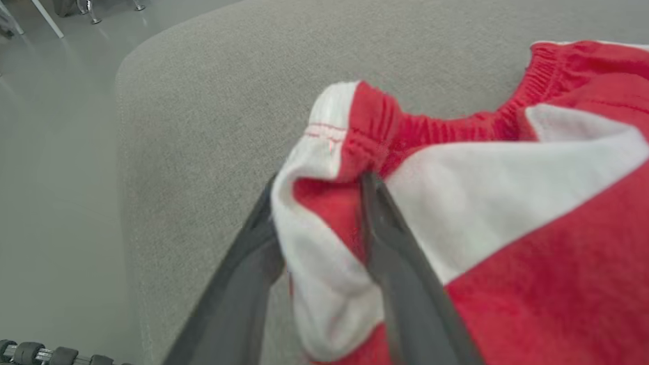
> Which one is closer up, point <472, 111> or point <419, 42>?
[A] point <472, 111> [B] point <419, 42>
A
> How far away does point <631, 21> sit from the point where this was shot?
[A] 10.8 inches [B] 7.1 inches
A
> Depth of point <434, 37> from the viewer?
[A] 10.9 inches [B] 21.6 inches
A
